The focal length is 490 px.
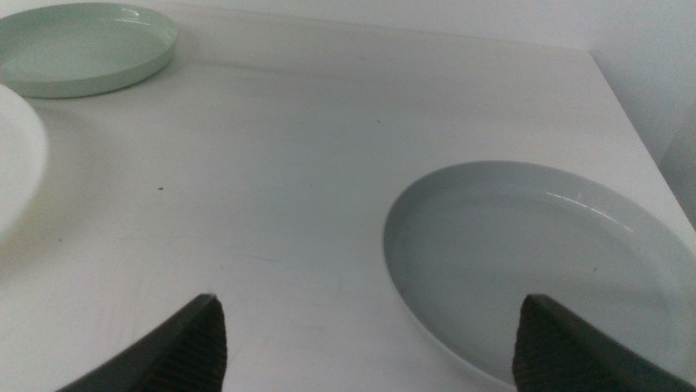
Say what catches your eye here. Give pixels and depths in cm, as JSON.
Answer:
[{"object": "white bowl", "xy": [16, 163], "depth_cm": 34.8}, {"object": "mint bowl", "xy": [82, 49], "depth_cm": 49.5}, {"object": "grey bowl", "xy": [534, 260], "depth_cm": 30.5}]

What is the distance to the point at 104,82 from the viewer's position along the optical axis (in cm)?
43.0

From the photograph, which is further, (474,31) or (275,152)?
(474,31)

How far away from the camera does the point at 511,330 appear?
10.43 inches

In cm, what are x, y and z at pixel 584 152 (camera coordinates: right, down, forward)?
(19.6, -3.5, 41.1)

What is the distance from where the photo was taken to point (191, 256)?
0.970 ft

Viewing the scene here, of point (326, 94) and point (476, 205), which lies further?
point (326, 94)

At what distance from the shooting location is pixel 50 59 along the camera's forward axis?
1.557 feet

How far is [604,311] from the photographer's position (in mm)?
278

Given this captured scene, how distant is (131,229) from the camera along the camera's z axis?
0.309 m

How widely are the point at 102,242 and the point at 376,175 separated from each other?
0.189 meters

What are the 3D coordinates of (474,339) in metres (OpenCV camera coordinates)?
(0.066, 0.076, 0.260)

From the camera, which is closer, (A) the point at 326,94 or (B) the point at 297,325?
(B) the point at 297,325

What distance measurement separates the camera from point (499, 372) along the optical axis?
246 millimetres

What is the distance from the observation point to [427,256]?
302 millimetres

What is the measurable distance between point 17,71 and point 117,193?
0.727 feet

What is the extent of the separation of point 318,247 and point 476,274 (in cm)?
9.8

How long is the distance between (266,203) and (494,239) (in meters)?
0.153
